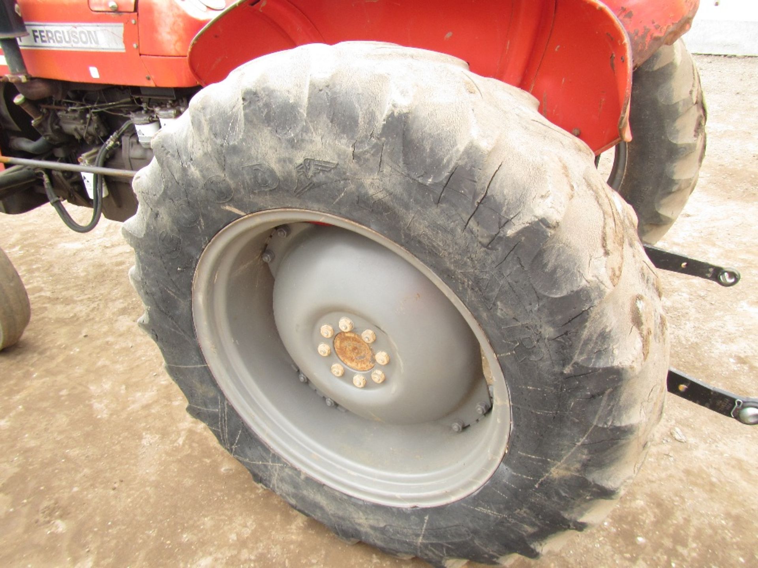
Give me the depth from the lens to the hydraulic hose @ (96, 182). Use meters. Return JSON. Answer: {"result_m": 2.152}
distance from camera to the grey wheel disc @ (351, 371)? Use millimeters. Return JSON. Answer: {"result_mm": 1600}
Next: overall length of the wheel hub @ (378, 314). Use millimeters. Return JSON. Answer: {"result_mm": 473}
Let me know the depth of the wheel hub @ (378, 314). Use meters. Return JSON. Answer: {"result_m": 1.483}
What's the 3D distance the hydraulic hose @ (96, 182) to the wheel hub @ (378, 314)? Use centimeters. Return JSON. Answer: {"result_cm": 108.9}
